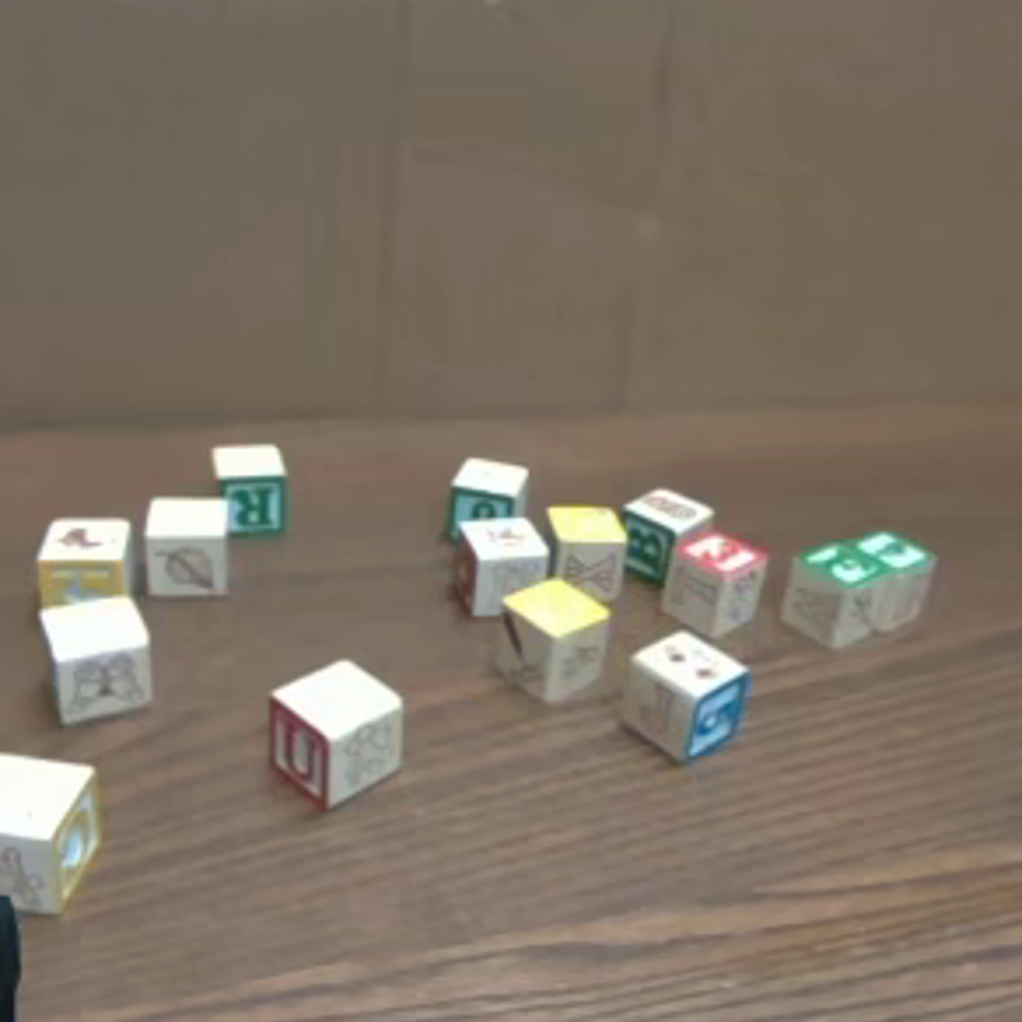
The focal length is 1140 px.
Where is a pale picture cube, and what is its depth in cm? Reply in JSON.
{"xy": [19, 827], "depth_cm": 29.7}
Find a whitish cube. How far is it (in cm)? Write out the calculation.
Position in the image: (183, 533)
Endpoints: (185, 498), (185, 596)
Apparent span = 596 - 498 = 98 px
Physical span: about 3.9 cm
Depth = focal length * physical span / apparent span = 1140 * 3.9 / 98 = 45.4 cm
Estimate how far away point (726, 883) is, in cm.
35.0
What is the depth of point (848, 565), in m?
0.474
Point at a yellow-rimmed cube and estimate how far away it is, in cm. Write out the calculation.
Position in the image: (554, 628)
Endpoints: (541, 696), (564, 583)
Apparent span = sqrt((564 - 541)^2 + (696 - 583)^2) = 115 px
Physical span: about 4.3 cm
Depth = focal length * physical span / apparent span = 1140 * 4.3 / 115 = 42.6 cm
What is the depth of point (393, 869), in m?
0.340
